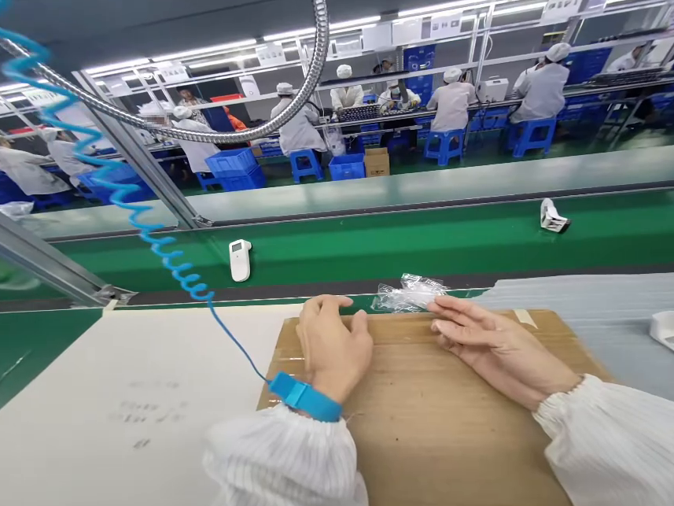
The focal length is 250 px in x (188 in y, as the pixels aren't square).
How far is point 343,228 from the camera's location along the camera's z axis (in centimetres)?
62.3

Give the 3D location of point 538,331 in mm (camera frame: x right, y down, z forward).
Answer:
(245, 127, 295)

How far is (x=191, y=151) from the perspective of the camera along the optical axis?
11.962ft

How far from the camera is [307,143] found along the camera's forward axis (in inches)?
126.12

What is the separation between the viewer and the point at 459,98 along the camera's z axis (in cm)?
269.1

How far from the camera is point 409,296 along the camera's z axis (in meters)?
0.369

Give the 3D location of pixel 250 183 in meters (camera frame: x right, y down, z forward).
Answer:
(-1.205, -1.275, 3.422)

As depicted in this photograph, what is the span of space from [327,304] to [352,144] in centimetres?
457.1

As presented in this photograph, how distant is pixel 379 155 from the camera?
2.910m

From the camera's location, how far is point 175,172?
17.837ft

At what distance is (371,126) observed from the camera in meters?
4.366

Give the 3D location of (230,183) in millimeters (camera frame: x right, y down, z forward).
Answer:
(-1430, -1248, 3327)

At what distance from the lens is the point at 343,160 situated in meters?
2.975

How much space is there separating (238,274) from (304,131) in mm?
3292
